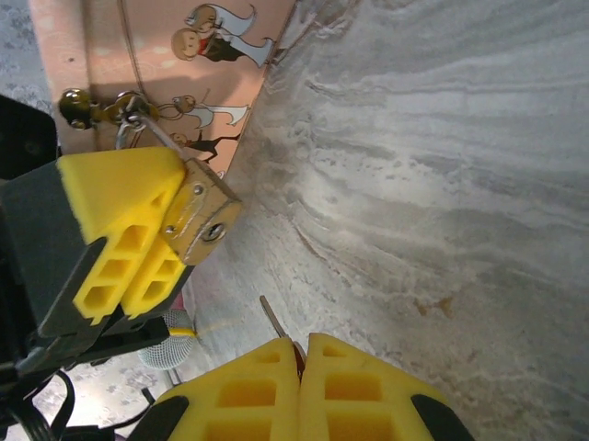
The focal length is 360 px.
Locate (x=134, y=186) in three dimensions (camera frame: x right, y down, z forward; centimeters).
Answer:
(-5.0, -1.1, 11.0)

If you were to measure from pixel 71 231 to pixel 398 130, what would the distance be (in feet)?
0.310

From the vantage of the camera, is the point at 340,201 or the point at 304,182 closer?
the point at 340,201

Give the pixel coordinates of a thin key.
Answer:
(274, 322)

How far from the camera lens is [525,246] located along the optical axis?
65 mm

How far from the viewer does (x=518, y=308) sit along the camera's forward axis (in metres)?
0.067

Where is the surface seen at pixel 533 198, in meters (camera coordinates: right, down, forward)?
(0.042, -0.004, 0.063)

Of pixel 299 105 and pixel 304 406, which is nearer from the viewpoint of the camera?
pixel 304 406

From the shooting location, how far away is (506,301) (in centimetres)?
6.9

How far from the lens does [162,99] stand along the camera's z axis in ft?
0.490

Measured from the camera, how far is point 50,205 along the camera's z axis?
107mm

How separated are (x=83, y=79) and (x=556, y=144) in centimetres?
14.3

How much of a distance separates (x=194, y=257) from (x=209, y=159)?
0.099 m

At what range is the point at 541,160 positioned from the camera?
0.203 feet

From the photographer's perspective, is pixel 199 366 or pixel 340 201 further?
pixel 199 366

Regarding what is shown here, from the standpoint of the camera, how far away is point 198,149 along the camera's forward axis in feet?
0.620

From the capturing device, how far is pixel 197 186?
116 mm

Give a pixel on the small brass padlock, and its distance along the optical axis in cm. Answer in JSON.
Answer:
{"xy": [198, 216], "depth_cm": 11.3}
